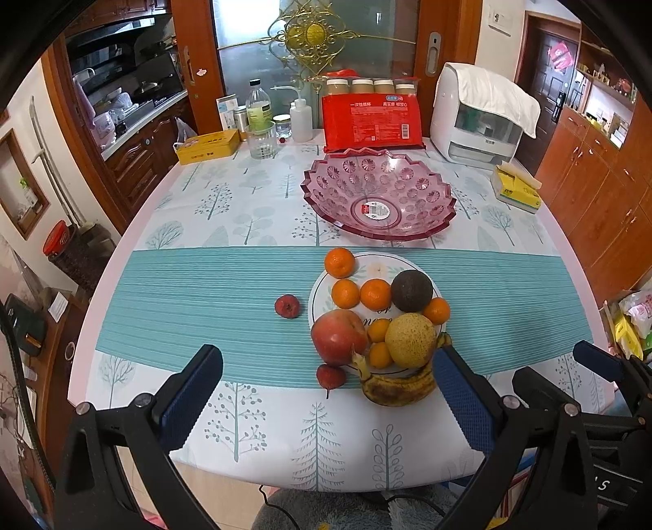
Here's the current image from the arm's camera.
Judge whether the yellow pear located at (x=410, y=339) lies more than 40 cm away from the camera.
No.

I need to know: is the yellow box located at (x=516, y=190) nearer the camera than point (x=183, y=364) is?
No.

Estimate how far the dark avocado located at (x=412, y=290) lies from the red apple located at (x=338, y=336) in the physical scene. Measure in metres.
~0.108 m.

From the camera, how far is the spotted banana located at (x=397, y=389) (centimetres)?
~25.5 cm.

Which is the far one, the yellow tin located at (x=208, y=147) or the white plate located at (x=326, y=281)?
The yellow tin.

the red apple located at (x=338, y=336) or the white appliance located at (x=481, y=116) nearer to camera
The red apple.

